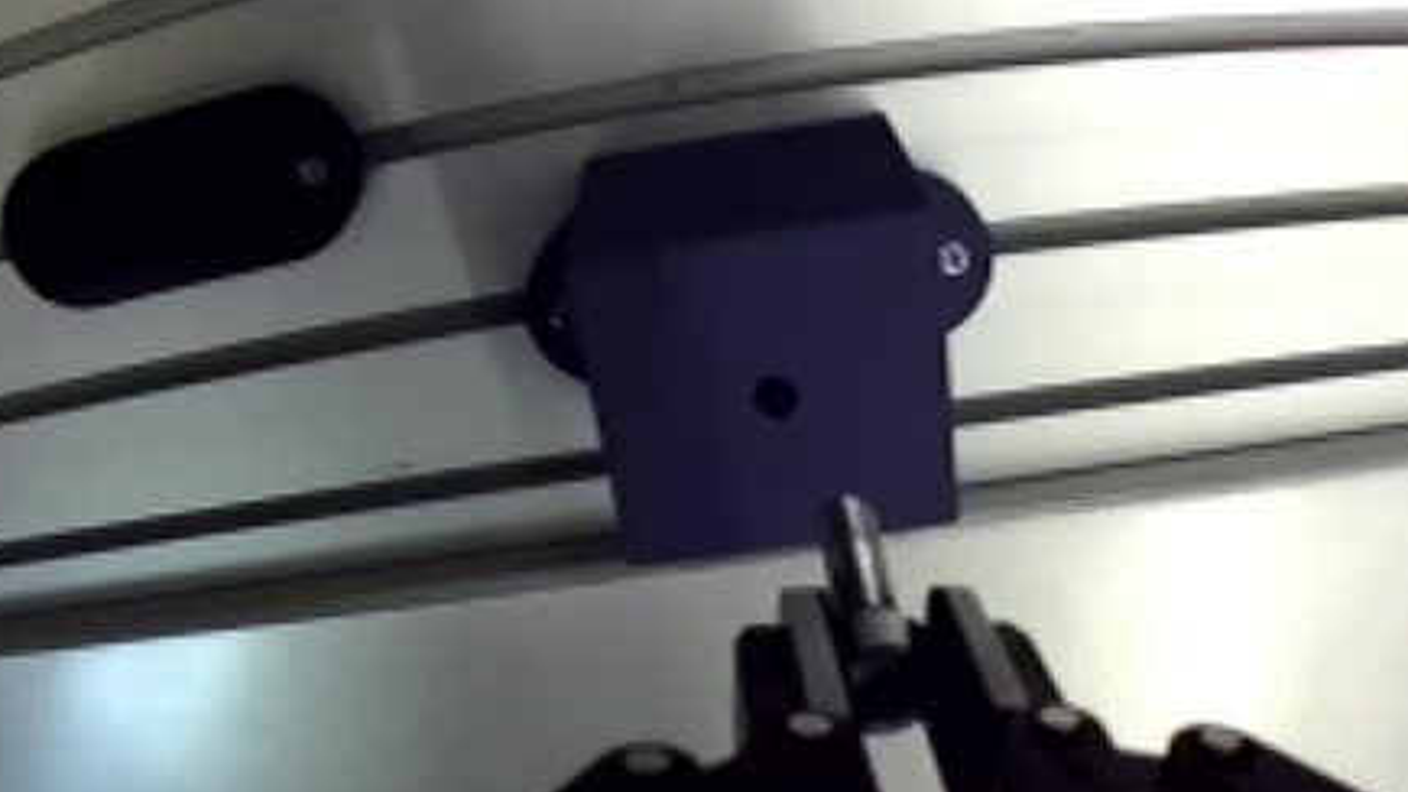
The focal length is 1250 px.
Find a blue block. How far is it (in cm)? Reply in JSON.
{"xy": [718, 264], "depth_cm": 23.9}
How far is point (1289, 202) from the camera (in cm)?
30.2
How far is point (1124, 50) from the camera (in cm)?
28.1
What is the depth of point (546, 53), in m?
0.283
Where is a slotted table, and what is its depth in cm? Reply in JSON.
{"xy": [1299, 705], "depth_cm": 38.3}
